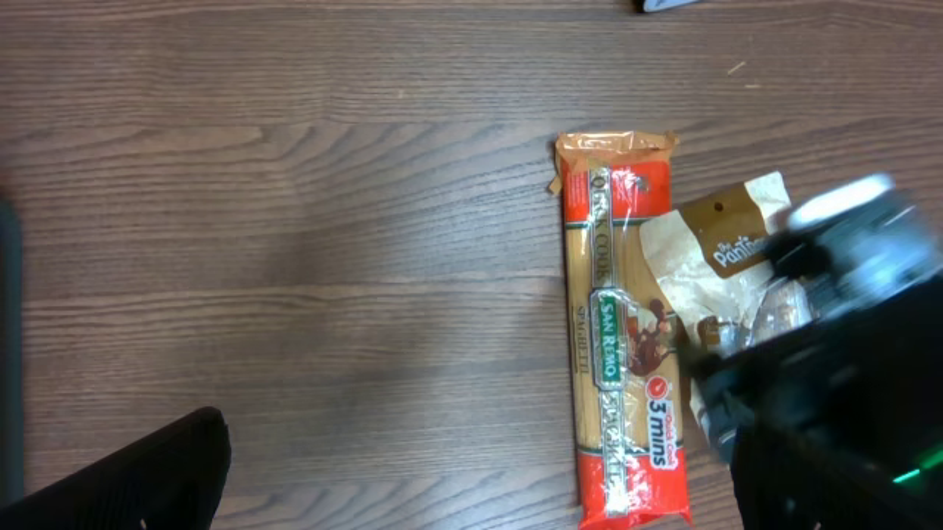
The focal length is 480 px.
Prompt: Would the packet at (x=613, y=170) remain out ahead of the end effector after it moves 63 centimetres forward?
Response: No

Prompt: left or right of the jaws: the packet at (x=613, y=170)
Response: Right

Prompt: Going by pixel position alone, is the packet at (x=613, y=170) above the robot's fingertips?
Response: Yes

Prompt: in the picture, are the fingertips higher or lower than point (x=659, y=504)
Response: Higher

